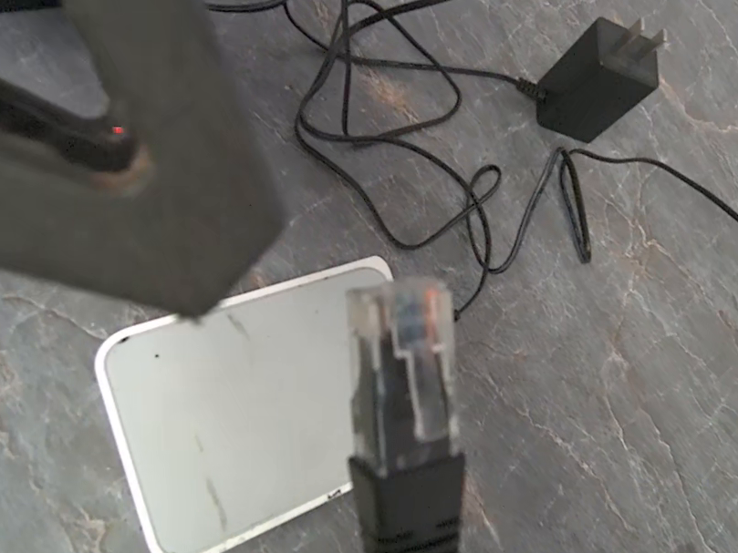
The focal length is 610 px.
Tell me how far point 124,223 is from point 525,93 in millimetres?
284

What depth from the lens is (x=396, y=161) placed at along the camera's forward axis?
0.896 ft

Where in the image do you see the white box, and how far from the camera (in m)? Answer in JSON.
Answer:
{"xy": [229, 431], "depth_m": 0.194}

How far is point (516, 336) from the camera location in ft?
0.876

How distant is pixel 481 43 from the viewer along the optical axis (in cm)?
31.4

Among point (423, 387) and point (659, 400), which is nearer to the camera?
point (423, 387)

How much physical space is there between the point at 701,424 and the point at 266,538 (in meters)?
0.214

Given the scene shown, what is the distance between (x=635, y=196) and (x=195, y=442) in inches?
9.85

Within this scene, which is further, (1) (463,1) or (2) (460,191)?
(1) (463,1)

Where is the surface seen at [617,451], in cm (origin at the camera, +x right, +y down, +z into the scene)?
(11.2, 7.4, 26.8)

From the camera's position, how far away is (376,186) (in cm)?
26.6

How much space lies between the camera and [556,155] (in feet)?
1.003

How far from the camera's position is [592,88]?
0.281 m

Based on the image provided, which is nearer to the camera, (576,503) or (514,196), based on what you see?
(576,503)

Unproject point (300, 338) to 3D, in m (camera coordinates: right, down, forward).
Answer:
(-0.023, 0.020, 0.211)

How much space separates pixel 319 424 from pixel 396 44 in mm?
176

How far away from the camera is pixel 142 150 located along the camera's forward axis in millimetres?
60

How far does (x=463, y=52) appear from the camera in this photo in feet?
1.009
